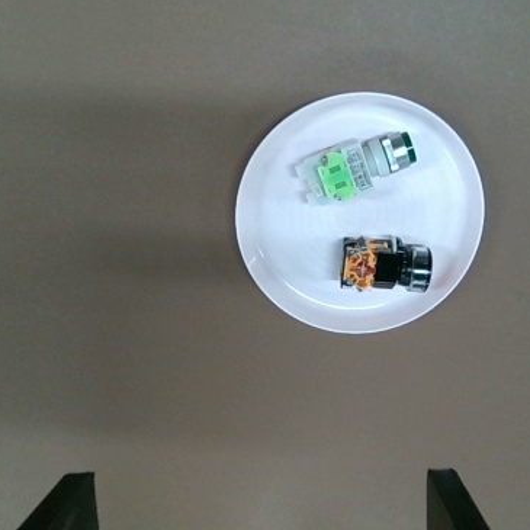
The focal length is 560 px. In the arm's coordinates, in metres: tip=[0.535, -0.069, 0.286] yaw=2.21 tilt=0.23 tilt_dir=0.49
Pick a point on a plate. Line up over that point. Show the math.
Plate: at (283, 217)
Spot straight below the gripper: (292, 227)
Error right in the image ≈ -0.006 m
Error up in the image ≈ 0.008 m
Image right, in the arm's axes = (cos(yaw), sin(yaw)) = (cos(2.21), sin(2.21)) = (-0.597, 0.803)
Image up, in the arm's axes = (-sin(yaw), cos(yaw)) = (-0.803, -0.597)
Move = error right * image right + error up * image up = -0.006 * (-0.597, 0.803) + 0.008 * (-0.803, -0.597) = (-0.003, -0.010) m
Target = tip + move = (0.535, -0.069) + (-0.003, -0.010) = (0.532, -0.079) m
Length of the move = sqrt((-0.003)^2 + (-0.010)^2) = 0.010 m
Lined up already (within 0.02 m)? 0.010 < 0.02, so yes
